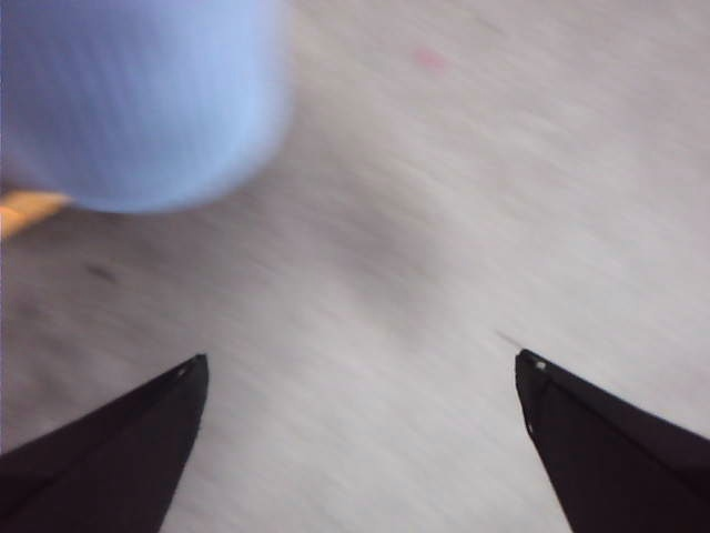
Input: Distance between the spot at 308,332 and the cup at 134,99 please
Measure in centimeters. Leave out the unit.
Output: 11.8
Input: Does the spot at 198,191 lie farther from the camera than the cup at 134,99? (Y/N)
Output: Y
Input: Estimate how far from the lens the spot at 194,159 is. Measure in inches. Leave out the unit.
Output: 5.1
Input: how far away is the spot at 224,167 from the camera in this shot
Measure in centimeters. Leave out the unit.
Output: 14.3
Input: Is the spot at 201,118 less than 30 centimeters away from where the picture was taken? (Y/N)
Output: Y
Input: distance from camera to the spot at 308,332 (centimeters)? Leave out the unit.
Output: 19.9
